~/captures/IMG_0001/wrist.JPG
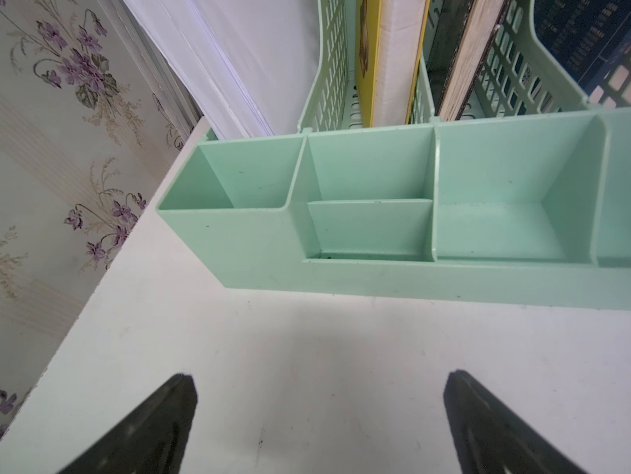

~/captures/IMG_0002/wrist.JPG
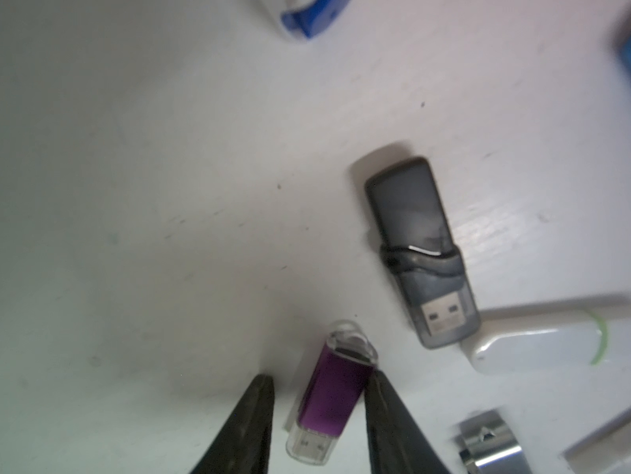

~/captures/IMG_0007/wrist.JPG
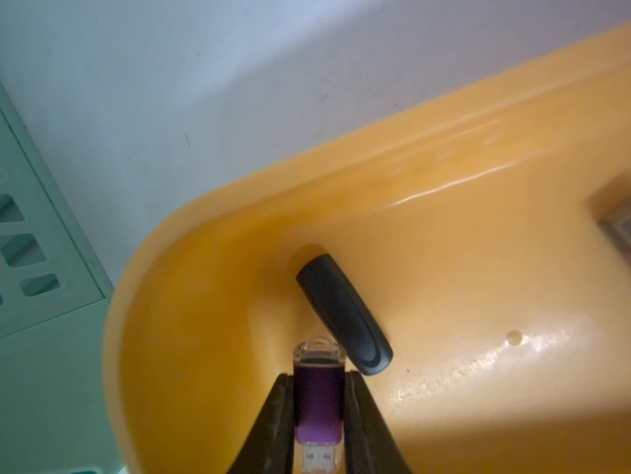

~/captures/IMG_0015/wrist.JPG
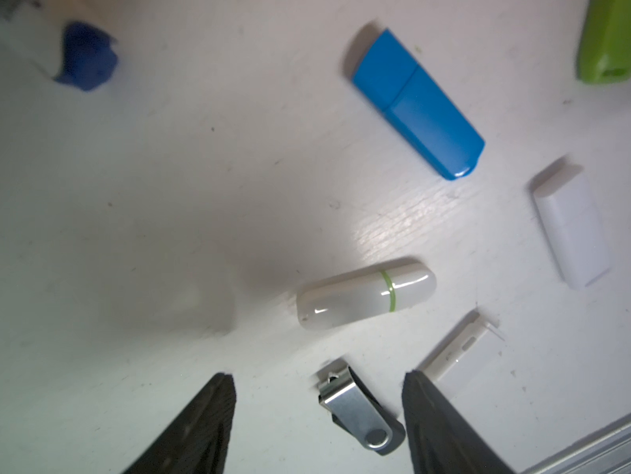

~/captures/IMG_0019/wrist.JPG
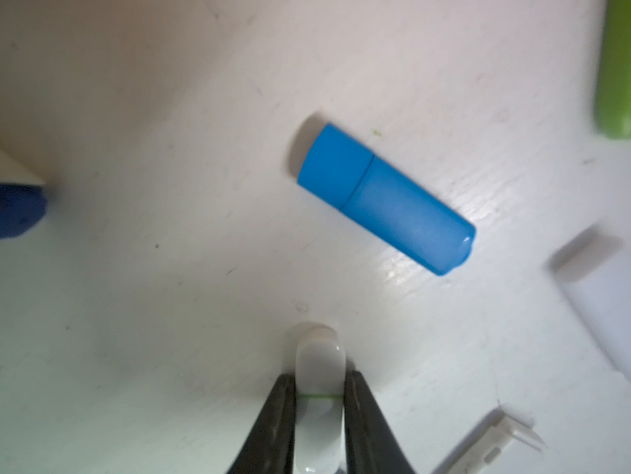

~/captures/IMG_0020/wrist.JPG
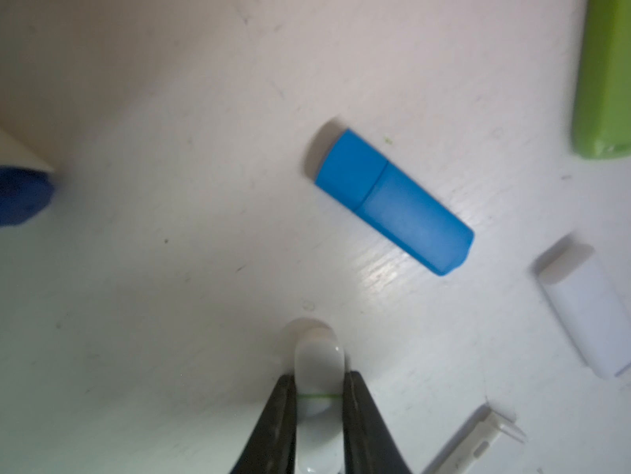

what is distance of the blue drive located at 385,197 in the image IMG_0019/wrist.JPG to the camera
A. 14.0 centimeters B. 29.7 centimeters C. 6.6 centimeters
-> C
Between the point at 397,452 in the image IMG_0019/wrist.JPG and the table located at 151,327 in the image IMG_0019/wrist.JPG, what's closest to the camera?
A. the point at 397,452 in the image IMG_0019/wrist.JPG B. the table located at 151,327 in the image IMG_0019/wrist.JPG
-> A
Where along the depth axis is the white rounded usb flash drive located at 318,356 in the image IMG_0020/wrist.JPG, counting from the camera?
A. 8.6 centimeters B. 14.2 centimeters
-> A
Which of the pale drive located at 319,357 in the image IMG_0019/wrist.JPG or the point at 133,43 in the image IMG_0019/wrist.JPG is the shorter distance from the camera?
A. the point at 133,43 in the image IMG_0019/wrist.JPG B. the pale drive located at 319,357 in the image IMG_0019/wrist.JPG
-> A
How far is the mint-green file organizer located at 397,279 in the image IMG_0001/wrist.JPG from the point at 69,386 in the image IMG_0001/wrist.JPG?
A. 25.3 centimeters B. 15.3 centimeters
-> A
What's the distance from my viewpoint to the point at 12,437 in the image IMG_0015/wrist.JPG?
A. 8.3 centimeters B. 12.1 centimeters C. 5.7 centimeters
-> B
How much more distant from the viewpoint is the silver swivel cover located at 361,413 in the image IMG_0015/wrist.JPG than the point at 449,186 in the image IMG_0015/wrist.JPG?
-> 2.5 centimeters
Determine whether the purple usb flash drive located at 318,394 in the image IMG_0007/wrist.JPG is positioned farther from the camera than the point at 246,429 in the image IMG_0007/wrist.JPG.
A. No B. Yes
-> A
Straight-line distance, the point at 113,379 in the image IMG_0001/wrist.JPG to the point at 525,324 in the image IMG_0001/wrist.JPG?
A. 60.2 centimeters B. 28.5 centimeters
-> B
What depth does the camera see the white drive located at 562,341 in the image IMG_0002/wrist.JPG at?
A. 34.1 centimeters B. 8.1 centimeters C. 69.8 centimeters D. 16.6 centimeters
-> B
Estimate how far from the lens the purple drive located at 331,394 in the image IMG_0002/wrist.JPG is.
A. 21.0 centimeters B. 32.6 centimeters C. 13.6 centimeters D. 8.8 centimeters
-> D
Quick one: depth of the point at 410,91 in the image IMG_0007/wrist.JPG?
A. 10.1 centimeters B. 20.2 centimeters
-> A
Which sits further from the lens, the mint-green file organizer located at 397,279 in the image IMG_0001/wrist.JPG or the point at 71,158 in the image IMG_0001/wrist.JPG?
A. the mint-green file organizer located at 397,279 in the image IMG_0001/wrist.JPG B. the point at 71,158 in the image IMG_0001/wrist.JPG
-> B
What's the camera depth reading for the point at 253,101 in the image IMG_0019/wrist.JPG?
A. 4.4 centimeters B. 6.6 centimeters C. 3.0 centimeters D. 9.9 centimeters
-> B
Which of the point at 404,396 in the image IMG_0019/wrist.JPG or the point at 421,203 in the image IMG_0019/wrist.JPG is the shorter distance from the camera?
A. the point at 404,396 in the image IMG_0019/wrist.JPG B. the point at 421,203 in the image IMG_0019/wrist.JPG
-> B
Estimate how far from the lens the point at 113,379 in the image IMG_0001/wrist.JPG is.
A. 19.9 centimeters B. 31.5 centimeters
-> A
